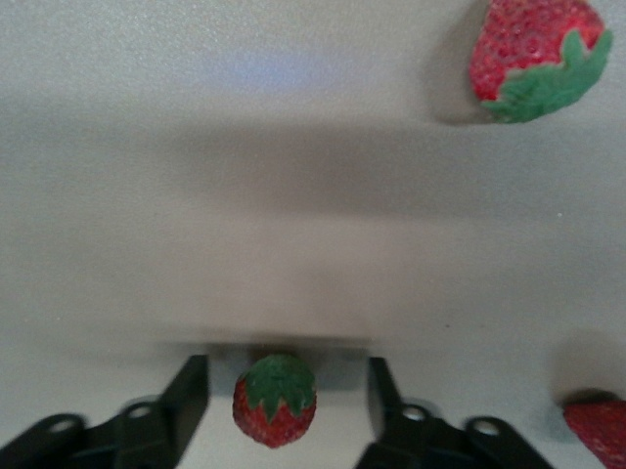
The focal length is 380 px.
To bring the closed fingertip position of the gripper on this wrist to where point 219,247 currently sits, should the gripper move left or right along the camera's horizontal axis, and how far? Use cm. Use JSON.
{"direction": "left", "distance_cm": 2.4}

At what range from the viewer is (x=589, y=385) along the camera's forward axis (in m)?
0.162

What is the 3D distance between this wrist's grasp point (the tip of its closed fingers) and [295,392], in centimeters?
3.3

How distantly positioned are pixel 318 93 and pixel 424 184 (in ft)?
0.154

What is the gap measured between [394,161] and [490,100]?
35 mm

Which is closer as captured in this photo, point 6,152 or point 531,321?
point 6,152

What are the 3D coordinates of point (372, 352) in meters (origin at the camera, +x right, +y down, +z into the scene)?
(0.023, 0.048, 0.155)

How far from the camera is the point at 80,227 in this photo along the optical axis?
135 millimetres

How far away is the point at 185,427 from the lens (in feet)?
0.423

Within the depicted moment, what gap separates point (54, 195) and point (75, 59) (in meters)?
0.047

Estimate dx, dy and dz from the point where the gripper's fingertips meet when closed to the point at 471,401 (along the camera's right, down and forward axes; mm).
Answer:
(79, 12, 0)

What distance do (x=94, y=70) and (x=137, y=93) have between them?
0.014 m

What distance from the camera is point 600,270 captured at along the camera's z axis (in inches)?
5.59

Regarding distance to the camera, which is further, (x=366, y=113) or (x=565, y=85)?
(x=366, y=113)

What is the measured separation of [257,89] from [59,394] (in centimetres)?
15.4

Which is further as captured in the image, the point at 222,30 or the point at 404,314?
the point at 404,314

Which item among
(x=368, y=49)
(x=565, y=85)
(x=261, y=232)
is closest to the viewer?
(x=565, y=85)

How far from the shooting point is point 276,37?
0.374 ft

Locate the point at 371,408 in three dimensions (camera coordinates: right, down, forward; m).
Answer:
(0.021, 0.066, 0.143)

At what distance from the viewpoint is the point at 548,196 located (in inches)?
5.19

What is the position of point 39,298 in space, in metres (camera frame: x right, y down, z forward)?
(-0.107, 0.024, 0.146)

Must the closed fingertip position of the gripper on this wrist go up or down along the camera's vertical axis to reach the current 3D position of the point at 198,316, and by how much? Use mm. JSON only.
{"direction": "up", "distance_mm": 28}

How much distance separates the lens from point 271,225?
0.443 ft

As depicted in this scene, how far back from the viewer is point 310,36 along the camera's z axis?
0.114 m

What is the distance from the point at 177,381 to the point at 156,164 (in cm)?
7.6

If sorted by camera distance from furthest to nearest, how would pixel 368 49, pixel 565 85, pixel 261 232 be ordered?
pixel 261 232 → pixel 368 49 → pixel 565 85

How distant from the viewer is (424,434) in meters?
0.103
